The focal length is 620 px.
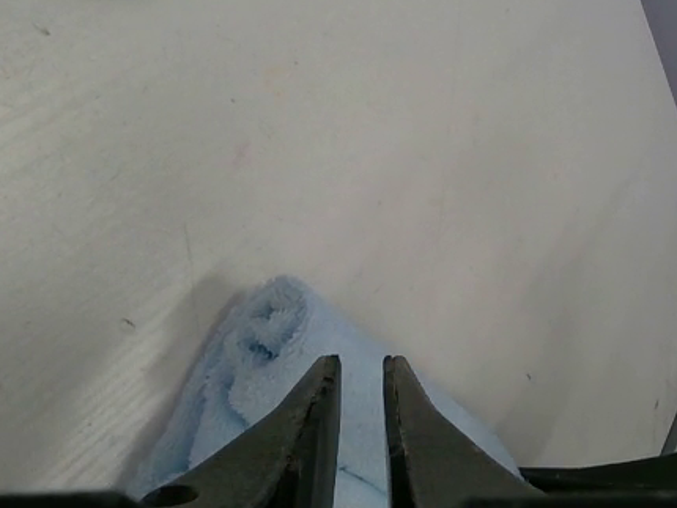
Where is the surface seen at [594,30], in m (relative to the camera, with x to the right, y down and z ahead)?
(0.177, -0.155, 0.410)

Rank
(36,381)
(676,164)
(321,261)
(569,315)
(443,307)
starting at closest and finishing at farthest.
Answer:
(36,381) < (321,261) < (443,307) < (569,315) < (676,164)

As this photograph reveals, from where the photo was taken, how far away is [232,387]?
217 mm

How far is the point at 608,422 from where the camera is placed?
0.39 meters

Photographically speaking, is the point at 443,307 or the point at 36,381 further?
the point at 443,307

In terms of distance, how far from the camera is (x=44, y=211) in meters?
0.19

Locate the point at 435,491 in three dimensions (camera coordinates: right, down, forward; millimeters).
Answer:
(11, 28, 70)

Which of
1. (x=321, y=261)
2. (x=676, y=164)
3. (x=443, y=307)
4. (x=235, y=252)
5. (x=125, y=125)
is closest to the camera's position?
(x=125, y=125)

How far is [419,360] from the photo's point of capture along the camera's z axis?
11.16 inches

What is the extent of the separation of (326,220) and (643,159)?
30.8 centimetres

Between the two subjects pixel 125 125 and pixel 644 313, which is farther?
pixel 644 313

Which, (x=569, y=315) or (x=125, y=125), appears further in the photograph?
(x=569, y=315)

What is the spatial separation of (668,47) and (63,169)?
521 millimetres

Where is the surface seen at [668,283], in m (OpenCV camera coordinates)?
(0.261, 0.024, 0.461)

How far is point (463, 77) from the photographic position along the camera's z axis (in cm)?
31.8

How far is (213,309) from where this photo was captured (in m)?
0.22

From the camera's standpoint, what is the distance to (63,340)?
0.19 metres

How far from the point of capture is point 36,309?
0.617 feet

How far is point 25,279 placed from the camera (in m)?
0.19

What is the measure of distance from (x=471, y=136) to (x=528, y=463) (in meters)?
0.18

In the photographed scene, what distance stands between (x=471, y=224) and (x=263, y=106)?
0.421 ft

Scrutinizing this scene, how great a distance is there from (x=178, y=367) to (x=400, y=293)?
0.11 metres

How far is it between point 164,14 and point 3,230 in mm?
91
